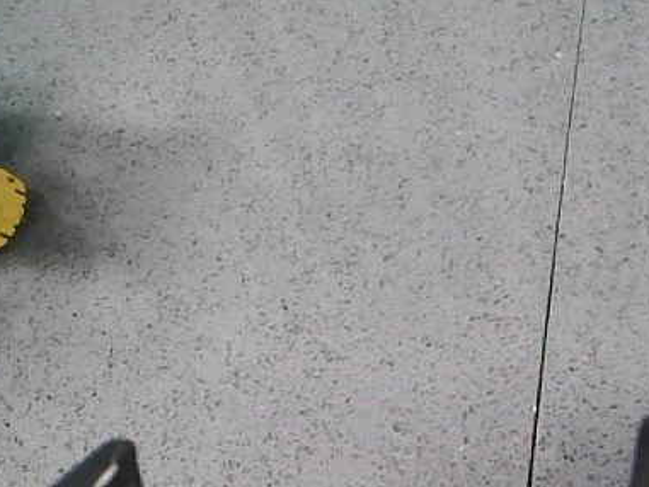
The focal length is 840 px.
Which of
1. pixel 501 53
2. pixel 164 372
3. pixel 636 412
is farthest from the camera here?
pixel 501 53

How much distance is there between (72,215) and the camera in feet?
1.445

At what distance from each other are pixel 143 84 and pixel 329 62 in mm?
104

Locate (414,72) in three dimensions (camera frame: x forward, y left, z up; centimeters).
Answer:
(43.4, -4.7, 8.8)

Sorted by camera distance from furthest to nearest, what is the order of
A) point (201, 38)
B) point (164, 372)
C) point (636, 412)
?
point (201, 38) > point (164, 372) > point (636, 412)

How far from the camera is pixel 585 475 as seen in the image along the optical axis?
1.062ft

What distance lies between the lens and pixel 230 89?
1.495 feet

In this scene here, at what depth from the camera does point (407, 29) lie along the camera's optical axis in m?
0.448

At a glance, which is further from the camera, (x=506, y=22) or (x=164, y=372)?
(x=506, y=22)

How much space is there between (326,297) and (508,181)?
102mm

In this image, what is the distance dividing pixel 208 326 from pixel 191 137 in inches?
4.30

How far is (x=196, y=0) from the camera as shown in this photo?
49.1 cm

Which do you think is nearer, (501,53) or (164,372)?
(164,372)

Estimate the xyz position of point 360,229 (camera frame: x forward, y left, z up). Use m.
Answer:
(0.398, -0.017, 0.007)

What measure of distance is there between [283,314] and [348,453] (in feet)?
0.238

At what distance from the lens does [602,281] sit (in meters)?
0.359

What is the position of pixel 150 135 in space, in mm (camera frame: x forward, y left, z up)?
(453, 91, 57)

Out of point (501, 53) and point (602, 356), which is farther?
point (501, 53)

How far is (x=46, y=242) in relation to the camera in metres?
0.436

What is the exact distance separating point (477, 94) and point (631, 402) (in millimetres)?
170

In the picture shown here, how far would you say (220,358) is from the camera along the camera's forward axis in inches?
15.09

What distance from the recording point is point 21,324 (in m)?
0.416
